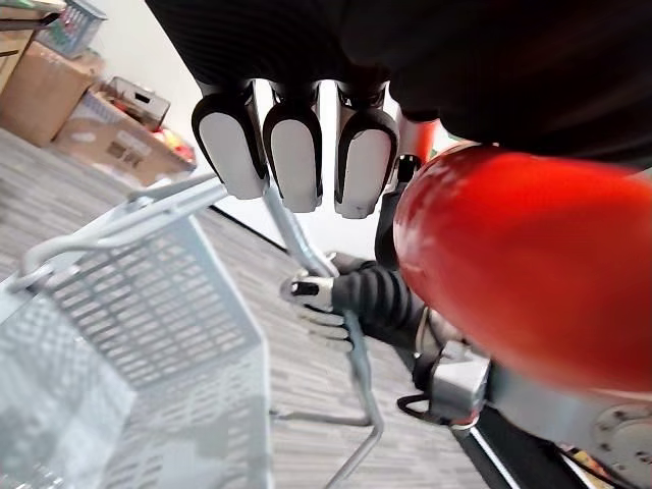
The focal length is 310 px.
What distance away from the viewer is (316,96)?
96 millimetres

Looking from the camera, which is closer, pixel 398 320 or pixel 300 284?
pixel 398 320

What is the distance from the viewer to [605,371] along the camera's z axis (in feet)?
0.180

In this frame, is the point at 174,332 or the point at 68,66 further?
the point at 68,66

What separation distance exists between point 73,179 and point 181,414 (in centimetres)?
148.5

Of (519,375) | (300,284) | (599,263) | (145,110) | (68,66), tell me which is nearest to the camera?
(599,263)

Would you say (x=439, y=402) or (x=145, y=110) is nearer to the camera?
(x=439, y=402)

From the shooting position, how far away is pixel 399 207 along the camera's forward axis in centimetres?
8.9

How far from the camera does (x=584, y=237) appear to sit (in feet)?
0.176

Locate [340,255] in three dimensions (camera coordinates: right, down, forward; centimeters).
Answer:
(0.5, 0.1, 27.1)

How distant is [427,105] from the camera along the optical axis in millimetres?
67

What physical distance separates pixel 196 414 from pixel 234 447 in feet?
0.270

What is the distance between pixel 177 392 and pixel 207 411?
0.065 metres

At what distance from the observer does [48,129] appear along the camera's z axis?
1366mm

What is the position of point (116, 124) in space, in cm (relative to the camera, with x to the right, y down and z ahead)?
(-107.0, -63.4, 150.8)

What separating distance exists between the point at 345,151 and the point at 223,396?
0.354 m

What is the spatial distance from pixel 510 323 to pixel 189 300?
382 millimetres

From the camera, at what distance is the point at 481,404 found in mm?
174

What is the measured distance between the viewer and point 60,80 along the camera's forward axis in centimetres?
130.9

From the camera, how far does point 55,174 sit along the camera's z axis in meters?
1.303

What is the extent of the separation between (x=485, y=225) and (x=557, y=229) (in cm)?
1.2

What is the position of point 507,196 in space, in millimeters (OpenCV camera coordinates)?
(35, -12, 63)

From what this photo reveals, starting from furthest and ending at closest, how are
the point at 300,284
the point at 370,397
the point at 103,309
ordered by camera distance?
1. the point at 103,309
2. the point at 370,397
3. the point at 300,284
